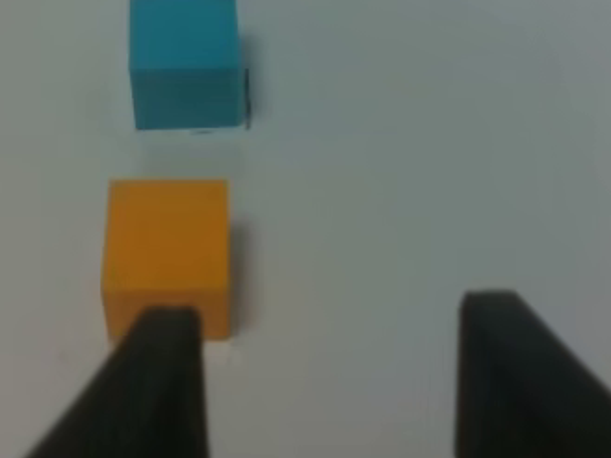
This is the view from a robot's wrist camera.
Figure out whether the blue cube at <186, 52> lies left or right of the hand. Reply in plain English.

From what I can see, left.

State whether the orange cube at <169, 254> appears left or right of the gripper. Reply in plain English.

Going by the photo, left.

How far does the TCP still need to travel forward to reach the level of the blue cube at <186, 52>, in centimeters? Reply in plain English.

27.7 cm.

I need the approach-axis distance from the fingertips to the orange cube at <169, 254>. (in centimeters) Reply in plain English.

The orange cube at <169, 254> is 20.7 cm ahead.

